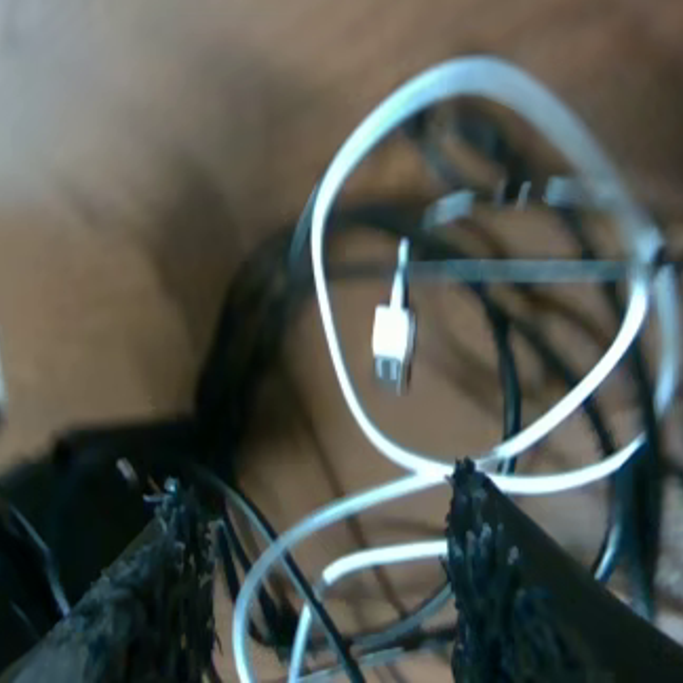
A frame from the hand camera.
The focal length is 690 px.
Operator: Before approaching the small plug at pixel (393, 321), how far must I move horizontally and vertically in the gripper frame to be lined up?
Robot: 2.9 centimetres to the right and 3.2 centimetres down
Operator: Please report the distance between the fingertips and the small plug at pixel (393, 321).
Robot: 14.4 centimetres
